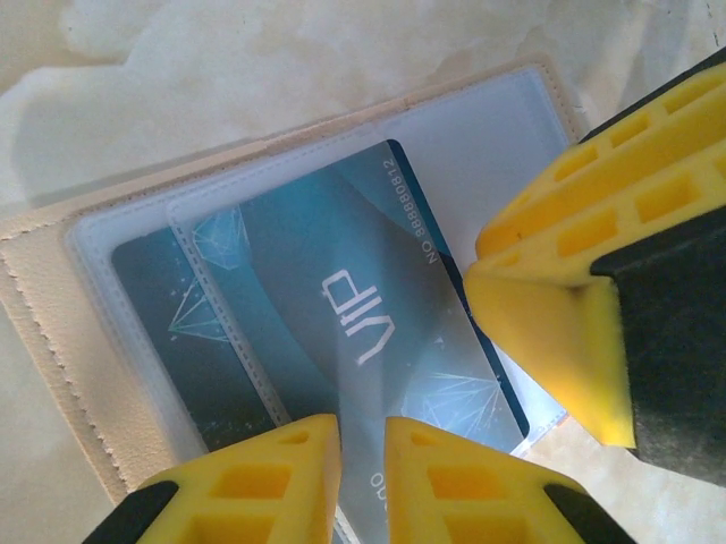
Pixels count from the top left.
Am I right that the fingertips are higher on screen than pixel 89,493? yes
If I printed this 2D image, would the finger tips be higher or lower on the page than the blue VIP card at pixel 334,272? lower
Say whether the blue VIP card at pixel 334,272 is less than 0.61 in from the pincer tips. no
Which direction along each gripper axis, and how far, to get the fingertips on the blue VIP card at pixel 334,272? left 0.2 in, up 1.1 in, forward 0.9 in
